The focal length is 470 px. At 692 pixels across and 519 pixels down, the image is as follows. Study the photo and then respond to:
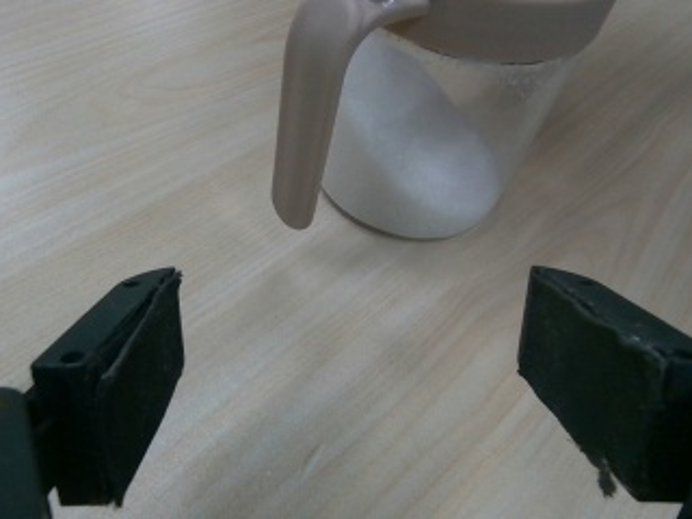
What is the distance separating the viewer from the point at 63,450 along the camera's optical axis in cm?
6.3

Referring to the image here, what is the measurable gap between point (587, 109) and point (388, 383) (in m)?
0.201

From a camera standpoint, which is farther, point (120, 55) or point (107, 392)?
point (120, 55)

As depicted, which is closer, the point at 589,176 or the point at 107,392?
the point at 107,392

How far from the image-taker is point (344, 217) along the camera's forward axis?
18.6cm

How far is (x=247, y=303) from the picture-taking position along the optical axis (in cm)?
15.6

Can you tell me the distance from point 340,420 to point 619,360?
0.084m

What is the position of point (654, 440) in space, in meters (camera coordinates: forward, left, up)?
(0.067, -0.042, -0.025)

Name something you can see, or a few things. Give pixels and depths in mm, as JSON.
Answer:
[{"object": "jar", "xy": [431, 152], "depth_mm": 152}]

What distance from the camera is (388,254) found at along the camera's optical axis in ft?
0.584

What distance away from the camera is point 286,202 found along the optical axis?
14.3 cm

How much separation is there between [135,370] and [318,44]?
8.1cm

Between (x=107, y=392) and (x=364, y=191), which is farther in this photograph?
(x=364, y=191)

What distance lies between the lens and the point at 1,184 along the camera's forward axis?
17.1cm

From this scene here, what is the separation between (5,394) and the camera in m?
0.061

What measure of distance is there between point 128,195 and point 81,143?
0.127ft

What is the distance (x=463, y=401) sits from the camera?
14.6 cm

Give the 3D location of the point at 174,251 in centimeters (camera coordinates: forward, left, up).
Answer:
(16.4, 6.2, 0.3)
